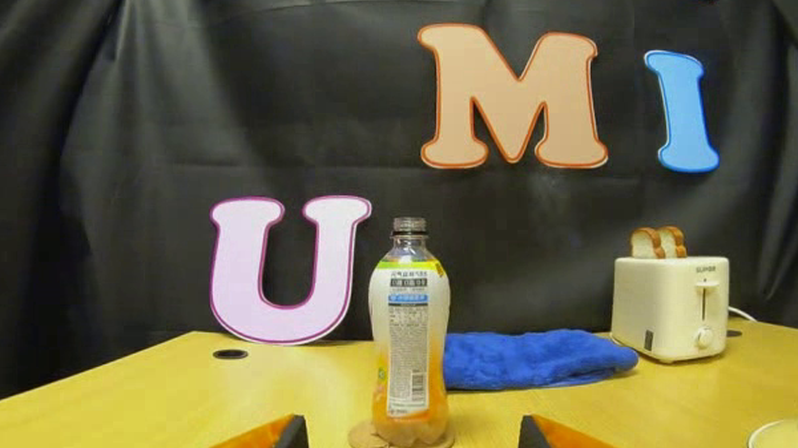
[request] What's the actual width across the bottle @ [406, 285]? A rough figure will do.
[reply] 5cm
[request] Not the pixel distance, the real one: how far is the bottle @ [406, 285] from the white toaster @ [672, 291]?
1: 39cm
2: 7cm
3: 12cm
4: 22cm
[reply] 1
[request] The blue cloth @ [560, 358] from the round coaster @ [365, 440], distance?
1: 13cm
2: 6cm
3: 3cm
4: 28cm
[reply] 4
